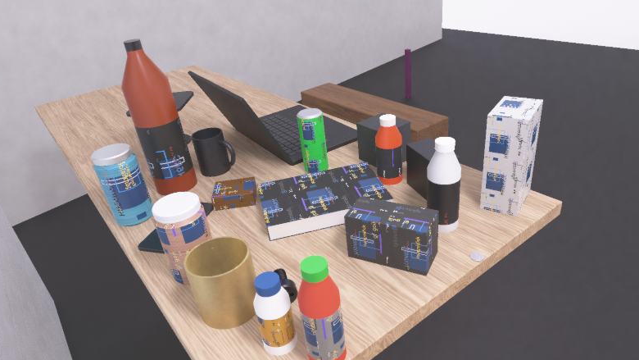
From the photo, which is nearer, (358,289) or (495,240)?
(358,289)

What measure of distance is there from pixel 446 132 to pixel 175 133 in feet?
4.53

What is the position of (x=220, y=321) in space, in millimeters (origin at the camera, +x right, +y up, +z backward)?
(-132, -189, -594)

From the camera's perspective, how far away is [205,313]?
1.960 feet

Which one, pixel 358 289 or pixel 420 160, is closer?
pixel 358 289

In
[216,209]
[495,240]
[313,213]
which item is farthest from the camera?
[216,209]

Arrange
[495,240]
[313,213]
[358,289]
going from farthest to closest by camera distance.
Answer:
[313,213] > [495,240] > [358,289]

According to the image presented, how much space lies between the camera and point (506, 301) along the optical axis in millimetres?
1647

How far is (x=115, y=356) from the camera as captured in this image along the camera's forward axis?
64.61 inches

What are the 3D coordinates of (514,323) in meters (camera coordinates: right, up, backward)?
(0.695, -0.510, -1.554)

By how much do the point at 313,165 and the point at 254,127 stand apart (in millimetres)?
163

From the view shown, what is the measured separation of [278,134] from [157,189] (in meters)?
0.33

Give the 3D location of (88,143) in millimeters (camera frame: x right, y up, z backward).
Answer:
(-652, 101, -1268)

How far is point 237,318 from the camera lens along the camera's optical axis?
23.51 inches

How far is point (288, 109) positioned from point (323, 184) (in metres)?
0.50

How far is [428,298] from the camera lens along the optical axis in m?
0.61

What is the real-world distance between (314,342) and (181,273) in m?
0.27

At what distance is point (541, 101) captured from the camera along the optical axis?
28.24 inches

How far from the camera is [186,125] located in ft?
4.29

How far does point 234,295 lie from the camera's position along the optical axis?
58.0cm

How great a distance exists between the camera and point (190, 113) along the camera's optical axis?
1.40 metres

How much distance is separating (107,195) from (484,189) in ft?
2.22

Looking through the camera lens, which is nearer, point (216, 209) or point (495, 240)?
point (495, 240)
